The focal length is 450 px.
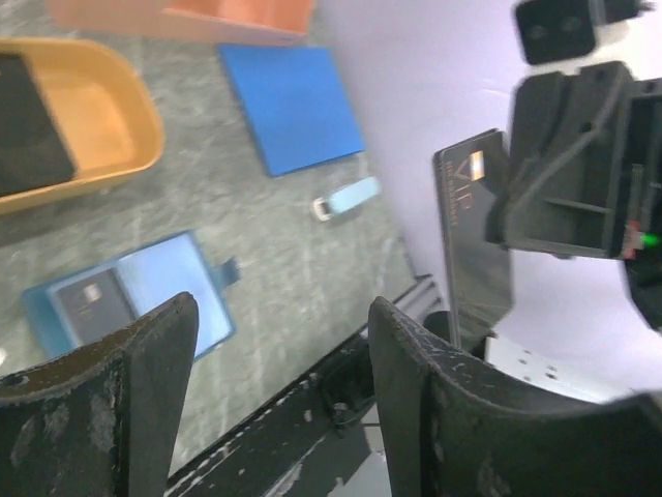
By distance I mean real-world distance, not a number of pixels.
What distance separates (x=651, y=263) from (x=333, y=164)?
406 millimetres

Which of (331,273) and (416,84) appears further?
(416,84)

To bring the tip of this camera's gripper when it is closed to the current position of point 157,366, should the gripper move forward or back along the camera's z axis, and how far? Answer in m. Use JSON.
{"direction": "back", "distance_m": 0.043}

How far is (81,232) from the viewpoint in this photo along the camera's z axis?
12.45 inches

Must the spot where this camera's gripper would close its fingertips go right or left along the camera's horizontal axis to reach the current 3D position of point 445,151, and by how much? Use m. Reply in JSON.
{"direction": "right", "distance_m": 0.058}

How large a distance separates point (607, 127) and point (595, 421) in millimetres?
241

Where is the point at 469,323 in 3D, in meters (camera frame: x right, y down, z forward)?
(0.056, 0.031, 0.188)

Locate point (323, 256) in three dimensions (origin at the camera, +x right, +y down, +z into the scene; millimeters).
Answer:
(-11, 10, 557)

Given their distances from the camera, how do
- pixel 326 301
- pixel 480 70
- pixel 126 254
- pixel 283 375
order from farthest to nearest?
pixel 480 70
pixel 326 301
pixel 283 375
pixel 126 254

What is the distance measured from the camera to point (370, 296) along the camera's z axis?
0.62 meters

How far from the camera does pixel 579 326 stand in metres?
0.70

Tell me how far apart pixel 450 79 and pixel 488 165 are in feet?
1.90

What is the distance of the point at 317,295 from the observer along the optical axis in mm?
527

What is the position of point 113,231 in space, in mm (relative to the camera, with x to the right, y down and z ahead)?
(-171, -13, 338)

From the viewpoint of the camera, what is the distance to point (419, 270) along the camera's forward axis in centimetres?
81.5

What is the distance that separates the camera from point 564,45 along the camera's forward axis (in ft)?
0.90

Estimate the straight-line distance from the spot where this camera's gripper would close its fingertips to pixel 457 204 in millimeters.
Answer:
79

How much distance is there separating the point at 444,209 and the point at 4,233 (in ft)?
0.90

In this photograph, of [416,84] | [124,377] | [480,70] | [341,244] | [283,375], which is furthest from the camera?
[416,84]

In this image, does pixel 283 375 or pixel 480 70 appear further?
pixel 480 70

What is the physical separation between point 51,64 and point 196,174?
14.8 cm

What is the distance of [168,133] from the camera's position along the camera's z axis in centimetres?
40.7

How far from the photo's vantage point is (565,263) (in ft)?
2.26

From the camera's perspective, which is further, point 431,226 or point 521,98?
point 431,226

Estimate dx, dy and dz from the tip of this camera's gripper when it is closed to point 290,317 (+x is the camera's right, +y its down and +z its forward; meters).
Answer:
(-0.028, 0.056, 0.330)

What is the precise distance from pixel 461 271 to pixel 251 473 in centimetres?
30.0

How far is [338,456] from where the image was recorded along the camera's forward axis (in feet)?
1.57
